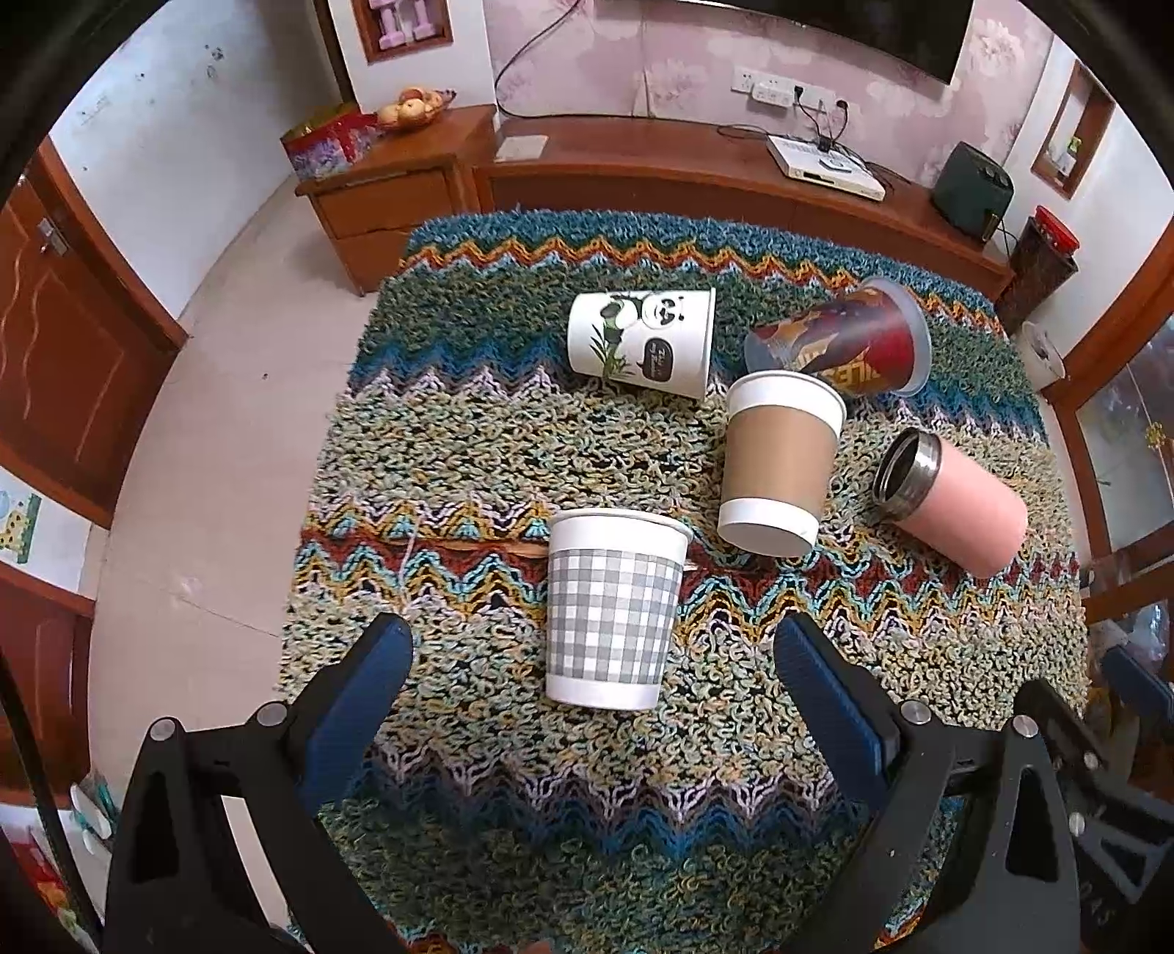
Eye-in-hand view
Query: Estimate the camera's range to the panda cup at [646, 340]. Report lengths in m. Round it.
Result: About 0.25m.
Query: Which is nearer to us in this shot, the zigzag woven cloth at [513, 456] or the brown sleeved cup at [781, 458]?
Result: The brown sleeved cup.
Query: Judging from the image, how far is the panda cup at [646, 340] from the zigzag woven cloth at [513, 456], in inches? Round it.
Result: About 4in.
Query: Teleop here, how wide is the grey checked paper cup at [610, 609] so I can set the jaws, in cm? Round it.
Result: About 6cm.
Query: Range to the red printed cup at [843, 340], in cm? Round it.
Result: About 24cm.
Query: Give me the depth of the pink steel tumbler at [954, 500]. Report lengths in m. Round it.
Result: About 0.20m.
